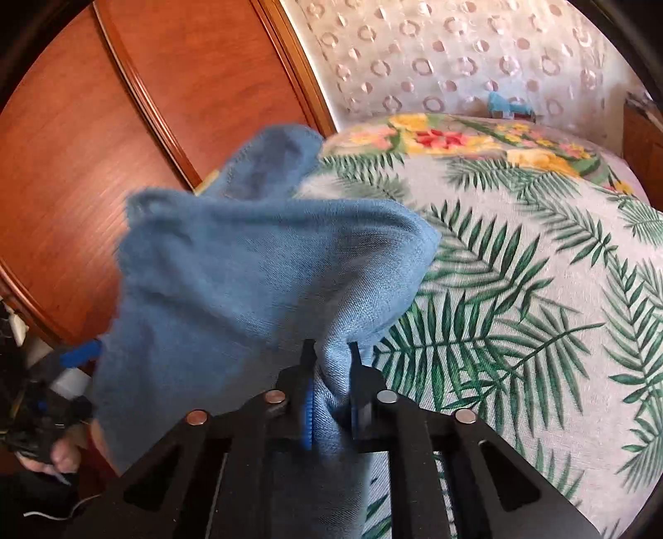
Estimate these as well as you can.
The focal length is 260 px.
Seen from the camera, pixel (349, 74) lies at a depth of 1524mm.
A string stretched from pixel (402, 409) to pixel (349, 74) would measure 2235mm.
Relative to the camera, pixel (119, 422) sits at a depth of 128mm.
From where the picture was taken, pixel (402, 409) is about 71mm away.
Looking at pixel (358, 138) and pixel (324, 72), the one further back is pixel (324, 72).
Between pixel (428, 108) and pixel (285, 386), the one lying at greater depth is pixel (428, 108).
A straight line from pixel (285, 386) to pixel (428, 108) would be 2075mm long.
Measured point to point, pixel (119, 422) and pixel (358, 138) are 1249mm apart.
